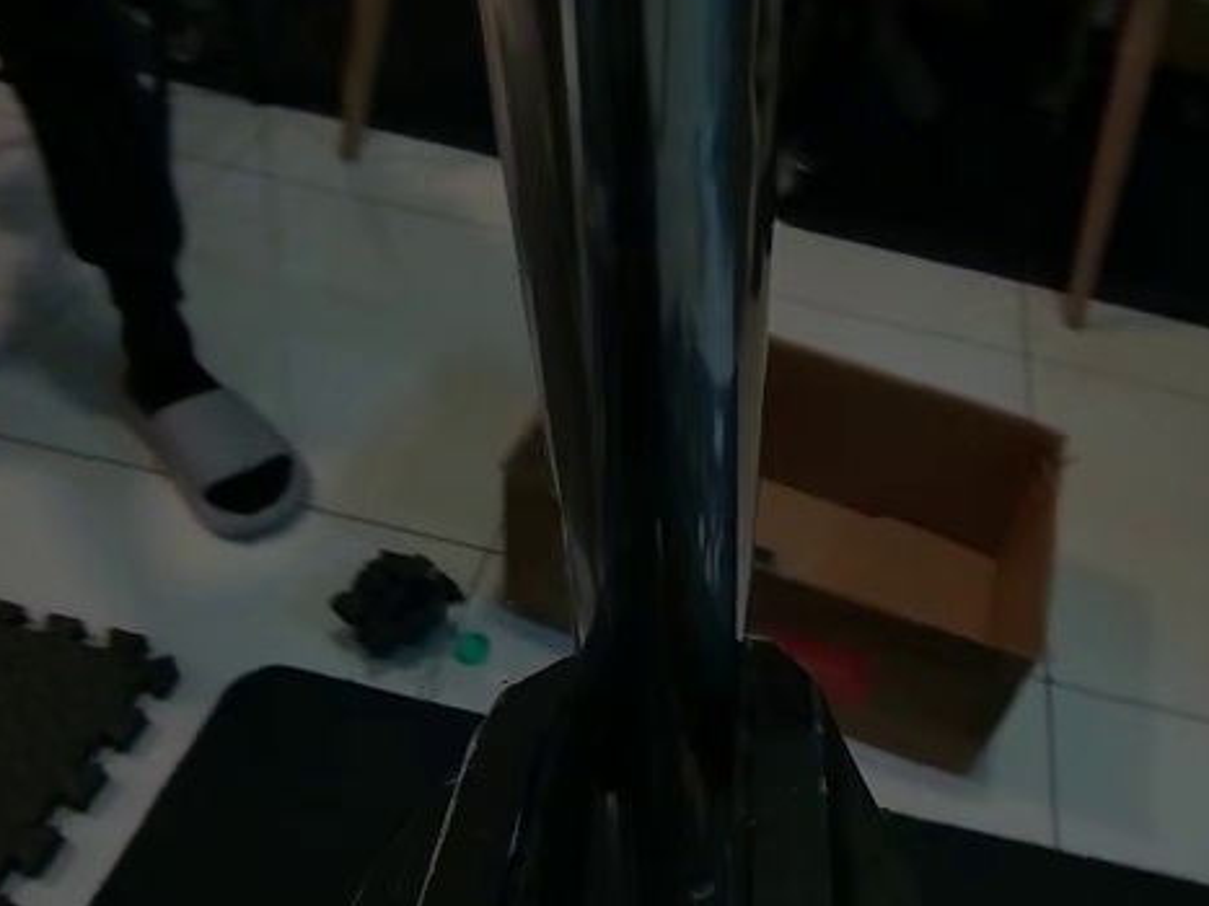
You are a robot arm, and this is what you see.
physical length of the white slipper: 13.9 cm
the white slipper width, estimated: 9.0 cm
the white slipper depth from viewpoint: 89.3 cm
